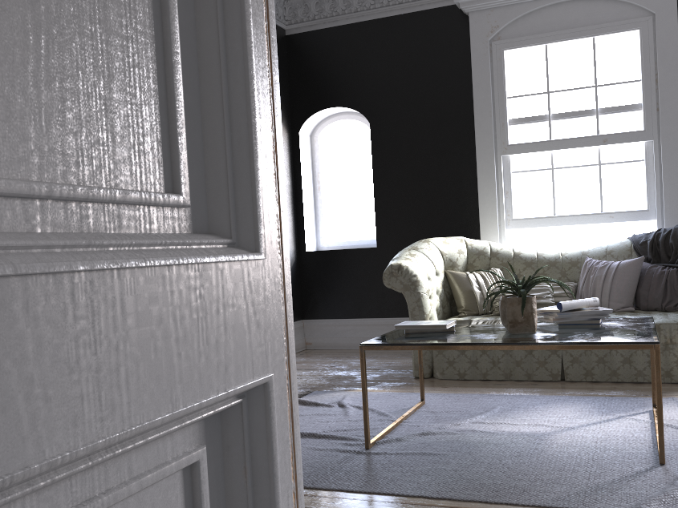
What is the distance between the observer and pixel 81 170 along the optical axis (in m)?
0.71

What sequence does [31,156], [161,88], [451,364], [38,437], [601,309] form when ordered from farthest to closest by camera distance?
[451,364]
[601,309]
[161,88]
[31,156]
[38,437]

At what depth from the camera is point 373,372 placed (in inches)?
239

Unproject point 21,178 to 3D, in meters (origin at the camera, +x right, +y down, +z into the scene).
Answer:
(-0.28, -0.07, 0.64)

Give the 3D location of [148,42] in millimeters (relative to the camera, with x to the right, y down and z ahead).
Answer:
(-217, -242, 824)

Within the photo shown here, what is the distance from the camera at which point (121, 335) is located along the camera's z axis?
2.25 ft

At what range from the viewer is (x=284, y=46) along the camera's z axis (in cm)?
785

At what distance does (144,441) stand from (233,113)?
1.42ft

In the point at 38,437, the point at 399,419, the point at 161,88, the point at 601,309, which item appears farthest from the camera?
the point at 399,419

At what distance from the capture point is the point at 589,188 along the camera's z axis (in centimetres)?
669

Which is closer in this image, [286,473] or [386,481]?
[286,473]

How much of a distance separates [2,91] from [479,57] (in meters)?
6.77

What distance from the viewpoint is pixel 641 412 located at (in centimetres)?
413

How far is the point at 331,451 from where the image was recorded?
371cm

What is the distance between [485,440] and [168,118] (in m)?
3.26

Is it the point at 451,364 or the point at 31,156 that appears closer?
the point at 31,156

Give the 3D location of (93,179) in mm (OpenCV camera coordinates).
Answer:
(-248, -75, 726)

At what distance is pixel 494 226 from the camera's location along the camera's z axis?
6.92 m

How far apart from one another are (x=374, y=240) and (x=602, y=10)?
3.20 metres

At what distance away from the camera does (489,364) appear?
543cm

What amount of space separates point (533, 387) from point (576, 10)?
367 cm

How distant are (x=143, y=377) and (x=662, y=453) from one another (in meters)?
3.06

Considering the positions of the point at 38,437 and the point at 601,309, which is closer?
the point at 38,437
